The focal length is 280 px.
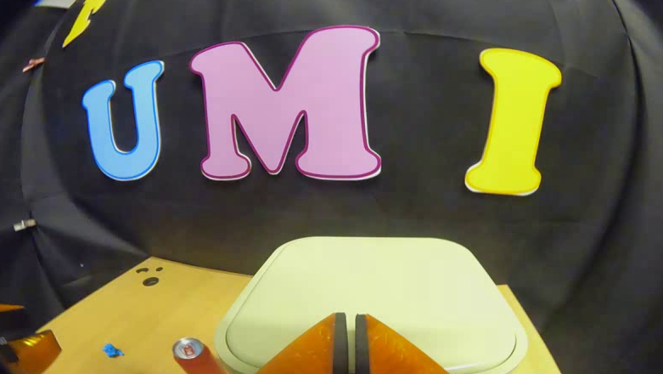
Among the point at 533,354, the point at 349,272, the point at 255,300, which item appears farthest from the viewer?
the point at 533,354

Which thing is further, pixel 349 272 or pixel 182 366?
pixel 182 366

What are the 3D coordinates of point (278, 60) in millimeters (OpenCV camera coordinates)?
(-92, -245, 413)

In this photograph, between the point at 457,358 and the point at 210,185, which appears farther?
the point at 210,185

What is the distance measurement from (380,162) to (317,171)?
0.111 meters

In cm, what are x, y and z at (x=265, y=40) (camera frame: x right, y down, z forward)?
(-11.8, -29.2, 40.2)

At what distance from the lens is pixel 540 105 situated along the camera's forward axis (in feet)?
1.145

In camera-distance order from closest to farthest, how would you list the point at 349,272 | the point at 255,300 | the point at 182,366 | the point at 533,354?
the point at 255,300, the point at 349,272, the point at 182,366, the point at 533,354

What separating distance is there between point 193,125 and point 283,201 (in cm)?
25.3

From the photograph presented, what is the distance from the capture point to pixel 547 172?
39.3 cm

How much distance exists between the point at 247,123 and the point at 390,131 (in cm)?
25.0

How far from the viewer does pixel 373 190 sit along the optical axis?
1.578 feet

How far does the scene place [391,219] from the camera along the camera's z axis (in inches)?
19.62

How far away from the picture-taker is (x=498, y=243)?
0.478m

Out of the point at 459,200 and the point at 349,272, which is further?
the point at 459,200

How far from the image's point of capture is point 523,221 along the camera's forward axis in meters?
0.444

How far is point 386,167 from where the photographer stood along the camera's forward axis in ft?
1.504

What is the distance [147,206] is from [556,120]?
94.6cm

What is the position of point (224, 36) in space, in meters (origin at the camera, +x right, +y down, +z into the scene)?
(-0.203, -0.323, 0.407)

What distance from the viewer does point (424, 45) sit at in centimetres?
36.4

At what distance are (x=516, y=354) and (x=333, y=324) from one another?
0.115 meters

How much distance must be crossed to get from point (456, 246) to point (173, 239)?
714mm

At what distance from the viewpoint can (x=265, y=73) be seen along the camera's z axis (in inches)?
16.67
